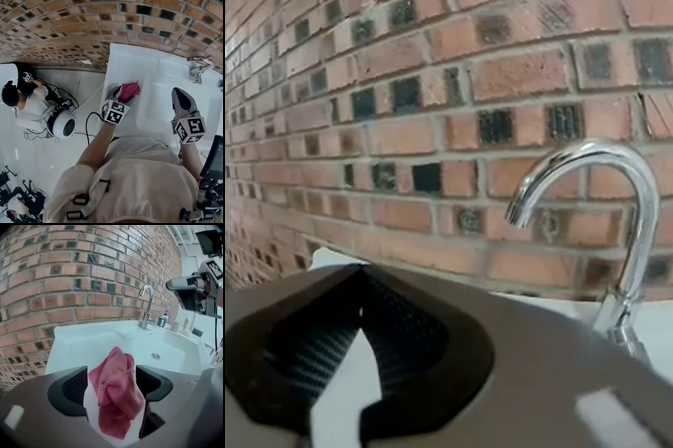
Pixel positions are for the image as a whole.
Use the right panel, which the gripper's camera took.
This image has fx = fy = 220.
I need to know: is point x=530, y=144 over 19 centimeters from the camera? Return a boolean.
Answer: true
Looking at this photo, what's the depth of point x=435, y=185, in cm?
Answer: About 32.4 centimeters from the camera.
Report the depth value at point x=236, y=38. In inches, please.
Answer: Depth: 11.8 inches.
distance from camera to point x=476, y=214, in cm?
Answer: 32.4 centimeters.
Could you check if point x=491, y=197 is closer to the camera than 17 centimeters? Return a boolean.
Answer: false
